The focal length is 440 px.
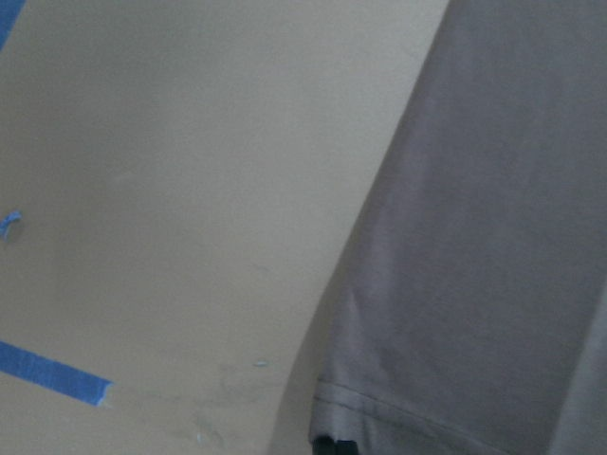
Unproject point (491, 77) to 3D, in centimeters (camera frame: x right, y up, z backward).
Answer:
(8.0, 6.5, -18.7)

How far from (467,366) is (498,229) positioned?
0.057 metres

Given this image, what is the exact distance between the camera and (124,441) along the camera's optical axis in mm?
164

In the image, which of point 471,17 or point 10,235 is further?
point 471,17

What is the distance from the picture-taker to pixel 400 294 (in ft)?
0.579

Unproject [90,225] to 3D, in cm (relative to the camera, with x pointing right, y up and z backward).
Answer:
(-8.2, 0.2, -16.9)

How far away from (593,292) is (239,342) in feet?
0.481

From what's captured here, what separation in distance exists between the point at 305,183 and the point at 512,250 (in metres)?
0.090

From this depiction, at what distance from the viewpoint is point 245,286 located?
17.2 centimetres

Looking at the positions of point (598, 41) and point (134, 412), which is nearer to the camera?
point (134, 412)

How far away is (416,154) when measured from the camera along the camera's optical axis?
18.2 cm

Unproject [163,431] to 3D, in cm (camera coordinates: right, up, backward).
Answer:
(-5.3, -7.6, -16.6)

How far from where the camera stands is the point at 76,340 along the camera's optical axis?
16.5 centimetres

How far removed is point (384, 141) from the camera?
0.181m

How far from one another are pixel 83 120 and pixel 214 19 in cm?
6.6

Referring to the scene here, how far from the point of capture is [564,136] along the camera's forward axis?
188mm

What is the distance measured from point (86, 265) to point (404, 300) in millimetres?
124

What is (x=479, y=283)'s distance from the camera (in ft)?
0.590

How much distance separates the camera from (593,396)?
17.9 cm

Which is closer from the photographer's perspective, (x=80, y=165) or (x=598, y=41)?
(x=80, y=165)
